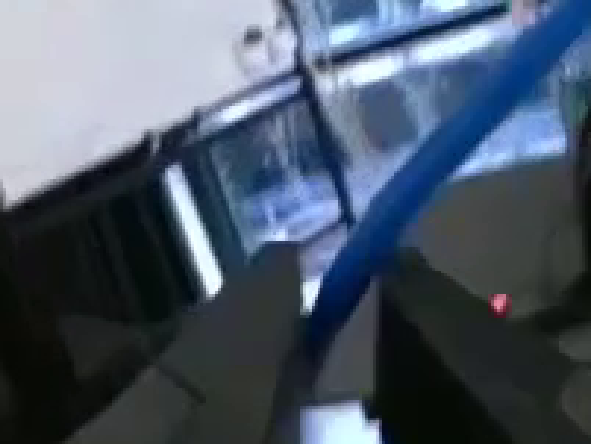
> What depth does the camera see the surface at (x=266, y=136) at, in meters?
3.456 m.
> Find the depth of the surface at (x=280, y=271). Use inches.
3.8 in.
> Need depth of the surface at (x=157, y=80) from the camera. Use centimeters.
297.1 cm.
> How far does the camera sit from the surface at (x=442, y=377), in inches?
3.1 in.
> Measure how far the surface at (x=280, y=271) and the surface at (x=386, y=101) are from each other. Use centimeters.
341.6 cm.
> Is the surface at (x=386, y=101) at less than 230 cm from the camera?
No.
